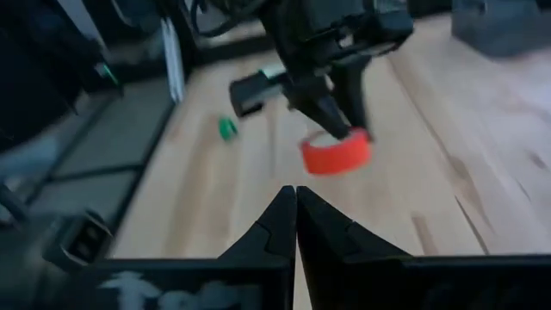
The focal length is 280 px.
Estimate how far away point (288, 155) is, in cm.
35.2
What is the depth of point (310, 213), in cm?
8.1
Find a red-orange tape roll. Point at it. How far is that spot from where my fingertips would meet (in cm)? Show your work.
Where the fingertips would meet: at (301, 202), depth ≈ 10.9 cm
Red-orange tape roll: at (335, 151), depth ≈ 22.9 cm
Ahead = object depth - fingertip depth = 22.9 - 10.9 = 12.0 cm
Right of the fingertips ≈ 3.9 cm
Down from the fingertips ≈ -2.2 cm
Total distance = sqrt(ahead^2 + right^2 + down^2) = sqrt(12.0^2 + 3.9^2 + (-2.2)^2) = 12.8 cm
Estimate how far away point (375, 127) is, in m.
0.35
